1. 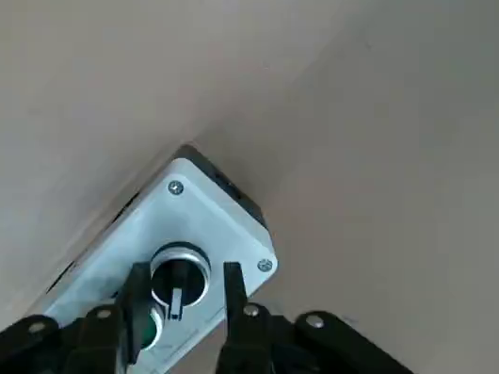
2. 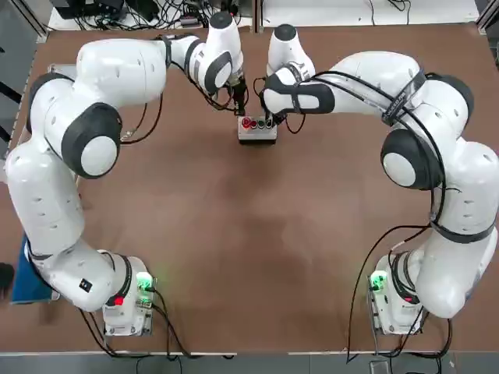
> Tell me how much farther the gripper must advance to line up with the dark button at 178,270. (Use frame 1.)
0.6 centimeters.
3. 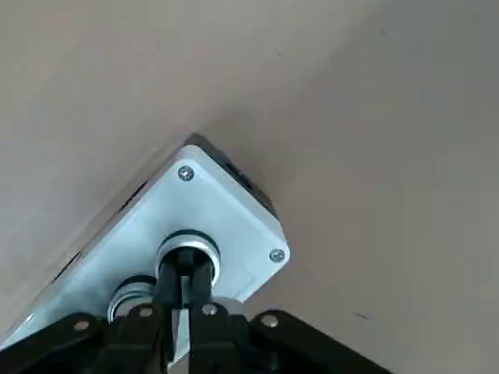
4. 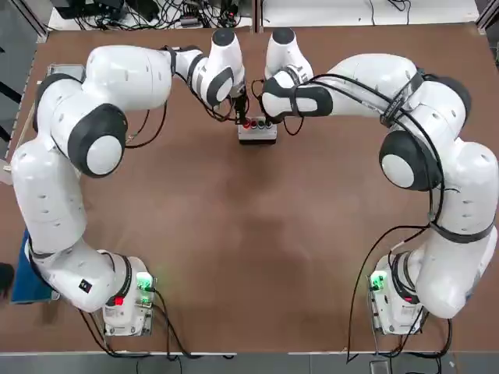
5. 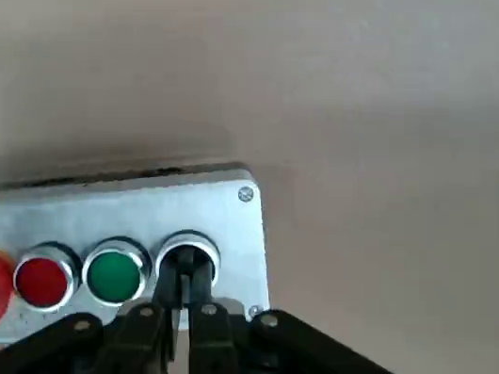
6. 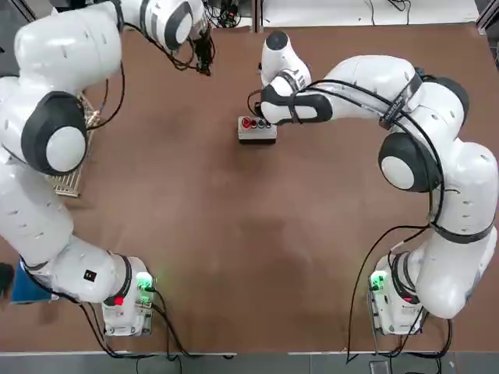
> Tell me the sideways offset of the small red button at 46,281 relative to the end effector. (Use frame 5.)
Left: 6.4 centimeters.
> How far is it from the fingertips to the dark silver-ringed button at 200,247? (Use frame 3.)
1.3 centimeters.
